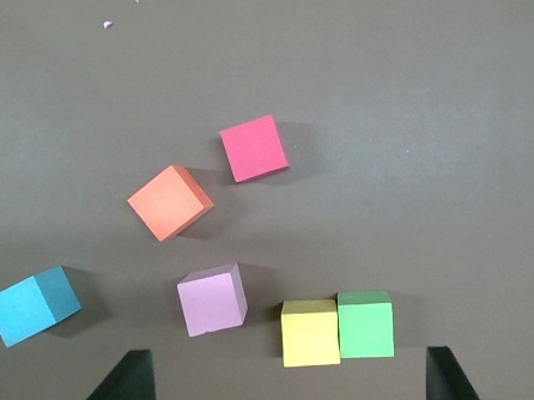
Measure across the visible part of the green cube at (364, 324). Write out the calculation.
Real size: about 5.9 cm
Opposite edges: (339, 324), (393, 324)
Apparent size = 393 - 339 = 54 px
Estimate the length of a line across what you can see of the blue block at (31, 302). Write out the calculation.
Real size: about 5.6 cm
Opposite edges: (21, 282), (44, 328)
Apparent size = sqrt((44 - 21)^2 + (328 - 282)^2) = 51 px
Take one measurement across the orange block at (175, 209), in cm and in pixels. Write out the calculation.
Real size: about 6.2 cm
Opposite edges: (153, 180), (188, 225)
Apparent size = sqrt((188 - 153)^2 + (225 - 180)^2) = 57 px
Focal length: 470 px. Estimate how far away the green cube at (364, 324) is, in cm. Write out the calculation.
Depth = focal length * real size / apparent size = 470 * 5.9 / 54 = 51.4 cm
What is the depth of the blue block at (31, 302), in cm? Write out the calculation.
Depth = focal length * real size / apparent size = 470 * 5.6 / 51 = 51.6 cm
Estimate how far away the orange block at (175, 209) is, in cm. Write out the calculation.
Depth = focal length * real size / apparent size = 470 * 6.2 / 57 = 51.1 cm
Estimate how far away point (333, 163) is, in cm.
56.4
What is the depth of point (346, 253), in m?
0.565
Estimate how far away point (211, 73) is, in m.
0.562
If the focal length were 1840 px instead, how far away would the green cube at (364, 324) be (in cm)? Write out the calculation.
Depth = focal length * real size / apparent size = 1840 * 5.9 / 54 = 201.0 cm
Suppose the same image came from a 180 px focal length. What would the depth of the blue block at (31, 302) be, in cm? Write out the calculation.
Depth = focal length * real size / apparent size = 180 * 5.6 / 51 = 19.8 cm
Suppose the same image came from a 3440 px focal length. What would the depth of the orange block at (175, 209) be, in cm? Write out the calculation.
Depth = focal length * real size / apparent size = 3440 * 6.2 / 57 = 374.2 cm
